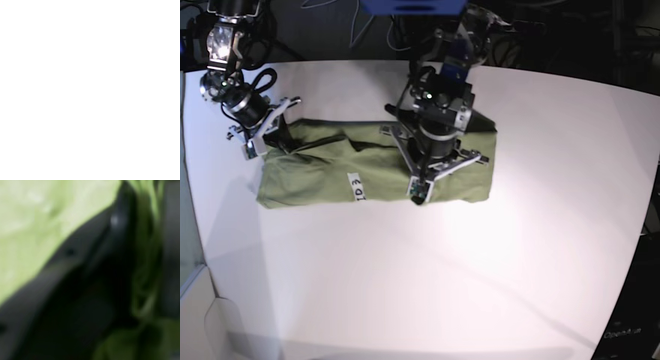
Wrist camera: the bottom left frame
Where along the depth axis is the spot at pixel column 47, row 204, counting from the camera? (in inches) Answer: about 6.6 inches
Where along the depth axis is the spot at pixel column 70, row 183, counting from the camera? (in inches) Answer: about 6.4 inches
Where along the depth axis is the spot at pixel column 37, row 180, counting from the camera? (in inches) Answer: about 6.7 inches
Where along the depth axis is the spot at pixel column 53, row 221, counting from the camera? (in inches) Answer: about 6.6 inches
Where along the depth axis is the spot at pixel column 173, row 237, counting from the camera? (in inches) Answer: about 3.4 inches
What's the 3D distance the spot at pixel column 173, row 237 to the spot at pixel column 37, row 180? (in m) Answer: about 0.102 metres
